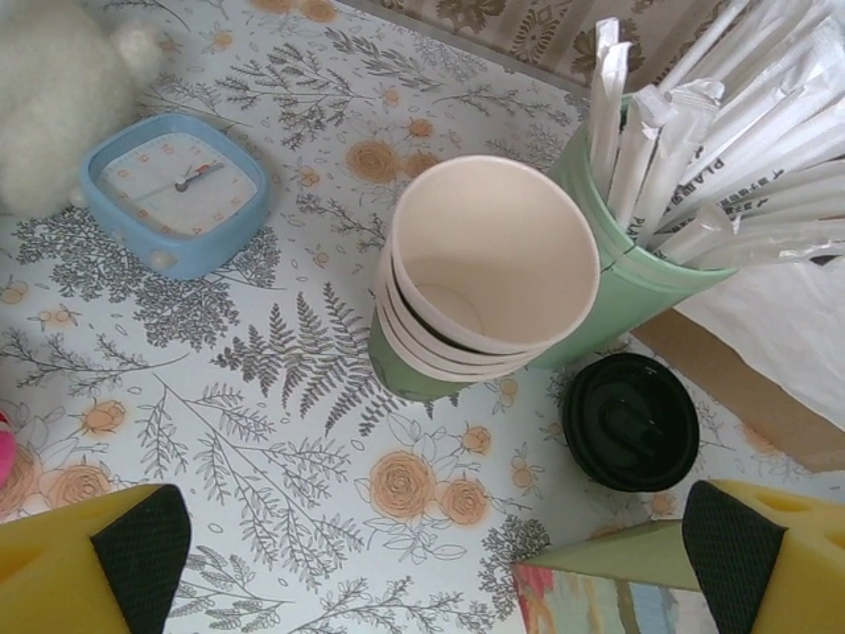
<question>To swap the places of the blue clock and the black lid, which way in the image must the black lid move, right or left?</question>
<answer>left</answer>
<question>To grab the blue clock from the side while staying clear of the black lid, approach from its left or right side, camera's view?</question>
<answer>left</answer>
